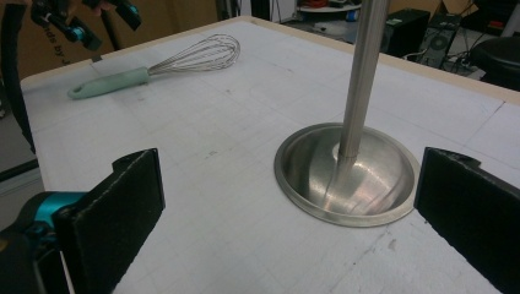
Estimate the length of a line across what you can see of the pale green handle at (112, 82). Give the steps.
Real span ≈ 12.9 cm
Edges: (68, 95), (147, 73)
Apparent span = √((147 − 68)² + (95 − 73)²) = 82 px
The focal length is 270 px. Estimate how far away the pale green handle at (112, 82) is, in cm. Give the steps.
Depth = focal length × real span ÷ apparent span = 270 × 12.9 ÷ 82 = 42.5 cm
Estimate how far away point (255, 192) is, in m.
0.257
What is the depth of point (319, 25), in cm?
267.9
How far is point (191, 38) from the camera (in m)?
0.629
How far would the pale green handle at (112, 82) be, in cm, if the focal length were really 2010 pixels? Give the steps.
Depth = focal length × real span ÷ apparent span = 2010 × 12.9 ÷ 82 = 316.2 cm
